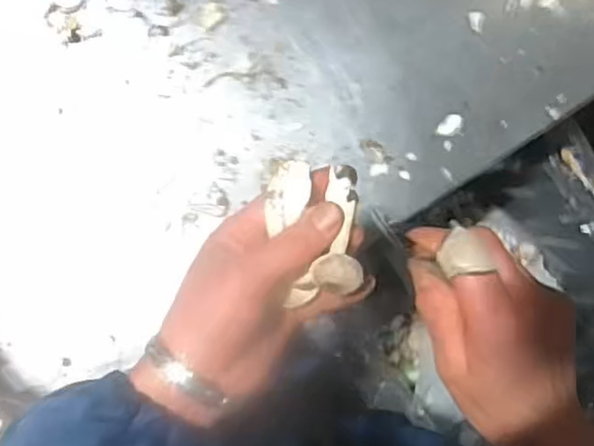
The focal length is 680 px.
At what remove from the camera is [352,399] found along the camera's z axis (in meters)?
0.85

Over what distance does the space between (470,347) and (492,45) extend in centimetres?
40.9

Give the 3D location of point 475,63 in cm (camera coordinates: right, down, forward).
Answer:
(17.8, -15.9, 66.3)

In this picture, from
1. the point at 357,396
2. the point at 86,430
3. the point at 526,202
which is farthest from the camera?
the point at 526,202

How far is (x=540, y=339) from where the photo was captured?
359 millimetres

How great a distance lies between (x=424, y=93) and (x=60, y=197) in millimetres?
362

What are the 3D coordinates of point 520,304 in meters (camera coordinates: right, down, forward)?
(0.116, 0.042, 0.355)

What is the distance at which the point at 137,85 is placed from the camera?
631 mm

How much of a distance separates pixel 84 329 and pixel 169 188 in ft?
0.49

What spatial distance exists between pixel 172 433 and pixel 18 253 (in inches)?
13.96

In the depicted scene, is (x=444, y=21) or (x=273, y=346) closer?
(x=273, y=346)

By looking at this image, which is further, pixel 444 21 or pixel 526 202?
pixel 526 202

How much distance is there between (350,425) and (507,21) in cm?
46.1

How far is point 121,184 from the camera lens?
633mm

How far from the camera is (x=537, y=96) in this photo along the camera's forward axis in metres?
0.67

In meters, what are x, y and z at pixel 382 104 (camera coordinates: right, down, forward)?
(0.083, -0.116, 0.651)

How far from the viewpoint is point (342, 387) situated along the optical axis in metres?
0.85

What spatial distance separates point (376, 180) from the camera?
65.0 centimetres

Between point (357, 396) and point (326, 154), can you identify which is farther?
point (357, 396)

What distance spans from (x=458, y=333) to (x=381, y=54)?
1.229 ft

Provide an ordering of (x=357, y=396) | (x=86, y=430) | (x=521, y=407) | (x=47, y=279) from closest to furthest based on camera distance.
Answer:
(x=86, y=430) < (x=521, y=407) < (x=47, y=279) < (x=357, y=396)

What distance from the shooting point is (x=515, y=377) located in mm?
347

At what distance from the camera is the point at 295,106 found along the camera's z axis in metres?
0.64
